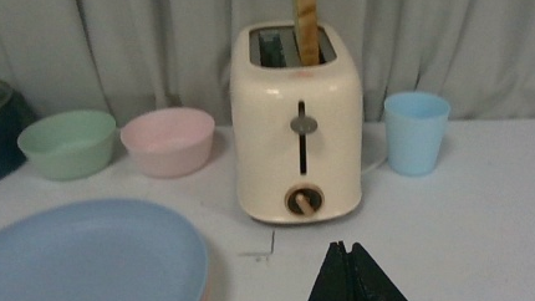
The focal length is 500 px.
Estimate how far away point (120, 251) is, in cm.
48.2
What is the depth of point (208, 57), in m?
0.660
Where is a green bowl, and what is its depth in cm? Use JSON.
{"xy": [79, 132], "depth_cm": 68.7}
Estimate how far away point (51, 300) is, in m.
0.434
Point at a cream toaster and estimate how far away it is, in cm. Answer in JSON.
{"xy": [297, 113], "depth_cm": 45.8}
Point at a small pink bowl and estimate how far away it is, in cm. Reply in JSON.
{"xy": [173, 153], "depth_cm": 60.1}
